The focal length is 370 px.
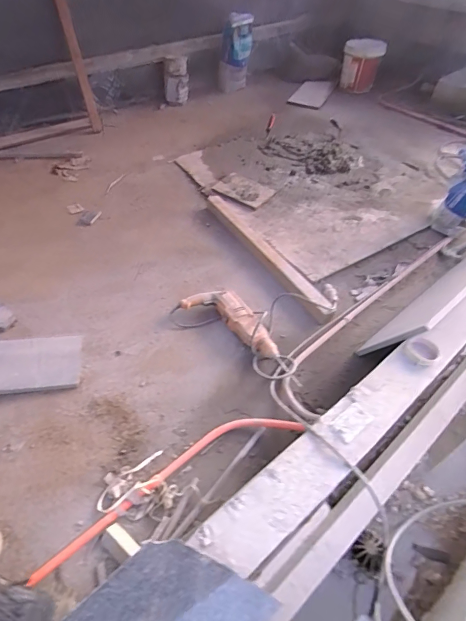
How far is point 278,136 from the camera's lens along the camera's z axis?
2222mm

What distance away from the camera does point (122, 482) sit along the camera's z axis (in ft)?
3.198

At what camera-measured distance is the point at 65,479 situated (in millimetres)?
970

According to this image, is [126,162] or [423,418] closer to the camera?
[423,418]

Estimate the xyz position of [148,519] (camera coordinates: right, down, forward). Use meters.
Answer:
(-0.221, 0.527, 0.936)

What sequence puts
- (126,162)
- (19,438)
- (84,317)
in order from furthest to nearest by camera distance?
1. (126,162)
2. (84,317)
3. (19,438)

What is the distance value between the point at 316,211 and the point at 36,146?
1616mm

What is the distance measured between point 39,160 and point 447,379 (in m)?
2.126

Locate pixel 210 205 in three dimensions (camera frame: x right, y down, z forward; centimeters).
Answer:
(-11.8, -52.0, 176.4)

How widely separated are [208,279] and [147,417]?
26.34 inches

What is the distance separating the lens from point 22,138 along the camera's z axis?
1.998m

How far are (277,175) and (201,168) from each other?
42.1 cm

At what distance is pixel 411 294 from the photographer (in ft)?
5.034

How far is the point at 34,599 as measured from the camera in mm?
733

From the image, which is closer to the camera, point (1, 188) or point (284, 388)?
point (284, 388)

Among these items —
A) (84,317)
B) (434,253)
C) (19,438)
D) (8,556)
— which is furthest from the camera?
(434,253)

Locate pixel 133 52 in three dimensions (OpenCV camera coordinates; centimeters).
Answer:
(-64.4, -165.5, 220.2)

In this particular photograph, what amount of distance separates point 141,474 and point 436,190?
1.945 m

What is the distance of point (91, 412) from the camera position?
1.088 meters

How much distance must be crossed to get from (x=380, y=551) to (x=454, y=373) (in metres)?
0.639

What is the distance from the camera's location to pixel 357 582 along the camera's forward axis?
0.927 meters

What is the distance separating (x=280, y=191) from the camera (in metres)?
1.931

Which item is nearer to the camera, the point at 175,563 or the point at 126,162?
the point at 175,563
